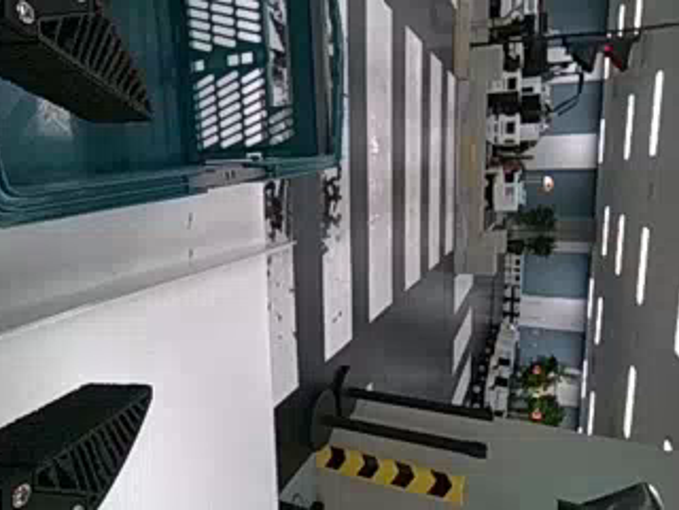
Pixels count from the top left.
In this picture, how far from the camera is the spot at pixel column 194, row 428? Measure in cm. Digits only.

47.6

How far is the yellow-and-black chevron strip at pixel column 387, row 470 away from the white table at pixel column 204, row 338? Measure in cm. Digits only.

222.4

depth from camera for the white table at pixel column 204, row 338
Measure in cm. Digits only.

48.5

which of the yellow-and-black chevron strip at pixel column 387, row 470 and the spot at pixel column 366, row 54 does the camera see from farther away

spot at pixel column 366, row 54

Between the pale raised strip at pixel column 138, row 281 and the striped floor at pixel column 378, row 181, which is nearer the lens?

pale raised strip

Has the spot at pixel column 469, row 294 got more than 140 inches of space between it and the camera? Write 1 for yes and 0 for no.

1

